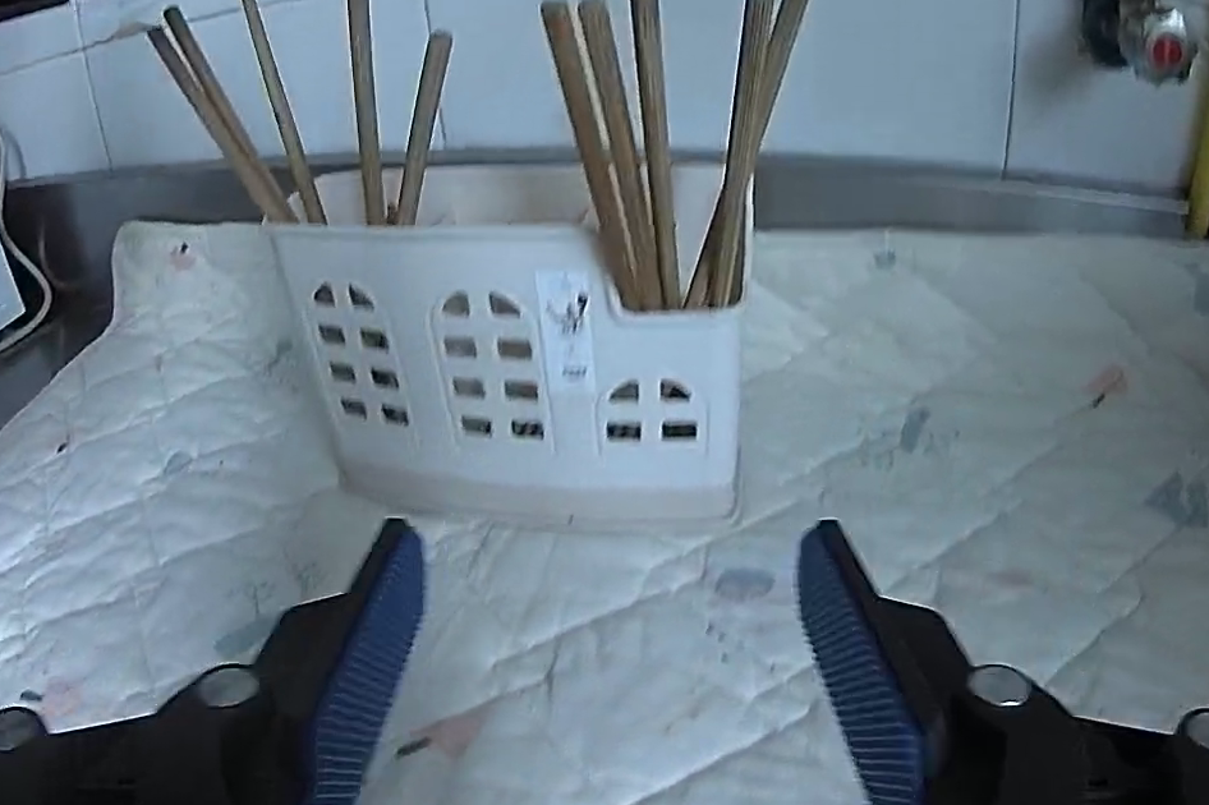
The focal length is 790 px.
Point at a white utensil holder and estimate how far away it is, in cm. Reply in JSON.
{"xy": [482, 371], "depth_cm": 31.0}
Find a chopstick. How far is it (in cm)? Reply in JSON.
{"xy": [596, 24], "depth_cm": 18.0}
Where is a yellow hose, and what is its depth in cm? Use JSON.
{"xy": [1207, 169], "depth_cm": 33.3}
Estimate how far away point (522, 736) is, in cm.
24.9
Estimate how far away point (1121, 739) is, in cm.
6.6
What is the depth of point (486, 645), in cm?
28.6
